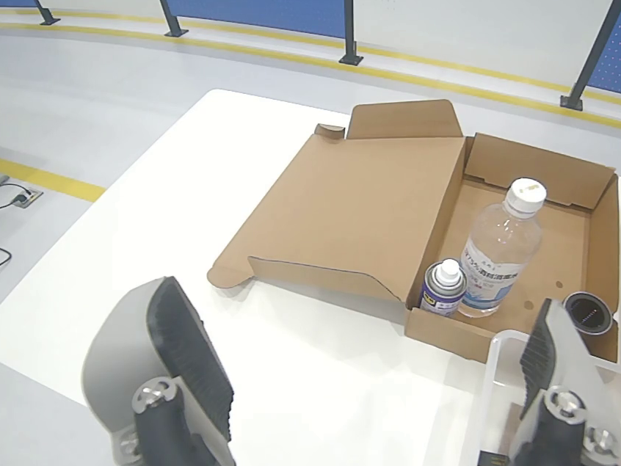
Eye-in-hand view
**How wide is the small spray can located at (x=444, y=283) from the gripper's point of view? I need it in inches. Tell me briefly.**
The small spray can located at (x=444, y=283): about 1.6 inches.

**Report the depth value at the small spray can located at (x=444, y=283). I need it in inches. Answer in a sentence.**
I'd say 13.4 inches.

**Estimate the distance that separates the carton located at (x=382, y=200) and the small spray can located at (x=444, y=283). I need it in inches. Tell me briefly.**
approx 7.2 inches

